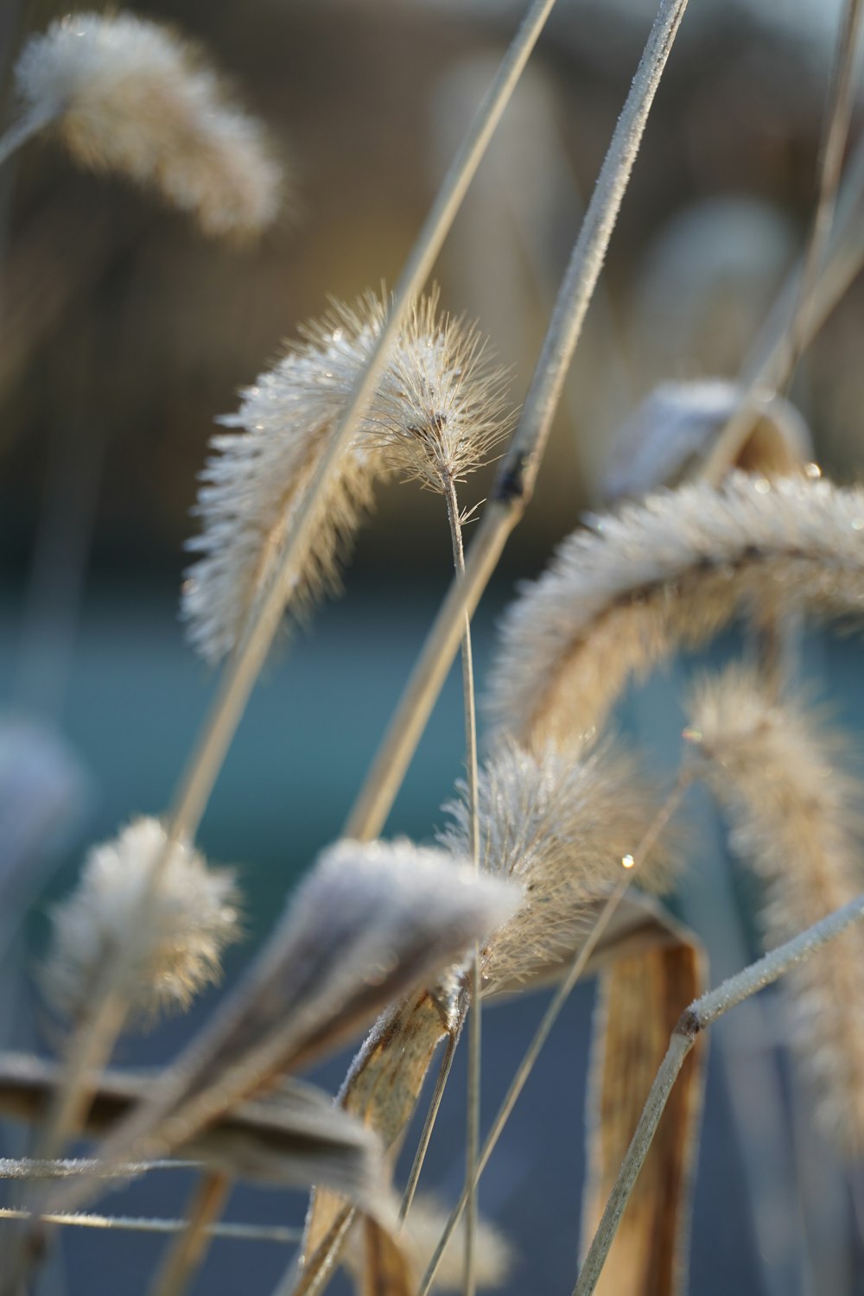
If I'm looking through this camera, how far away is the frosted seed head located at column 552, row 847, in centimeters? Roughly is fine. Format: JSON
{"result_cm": 20}
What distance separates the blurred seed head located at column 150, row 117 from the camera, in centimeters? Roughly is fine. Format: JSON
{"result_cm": 28}
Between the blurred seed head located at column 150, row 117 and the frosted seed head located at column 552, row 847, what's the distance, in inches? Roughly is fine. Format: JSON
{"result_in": 6}
